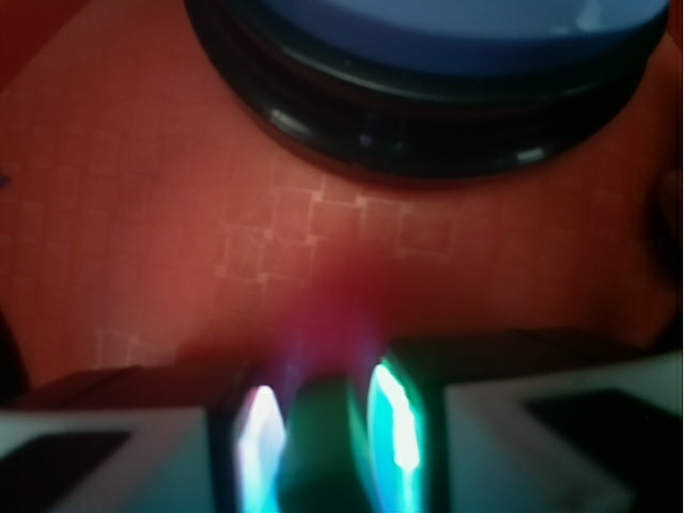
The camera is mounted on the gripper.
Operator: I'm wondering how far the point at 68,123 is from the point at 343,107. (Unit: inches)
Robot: 2.3
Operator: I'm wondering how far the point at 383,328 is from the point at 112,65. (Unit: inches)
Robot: 3.0
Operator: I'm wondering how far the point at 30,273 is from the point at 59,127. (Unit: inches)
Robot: 1.2
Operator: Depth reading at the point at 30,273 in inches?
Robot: 2.7
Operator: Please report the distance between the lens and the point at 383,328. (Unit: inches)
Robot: 2.5
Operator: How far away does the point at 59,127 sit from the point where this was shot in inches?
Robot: 2.7
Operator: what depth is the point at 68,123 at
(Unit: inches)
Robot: 2.7
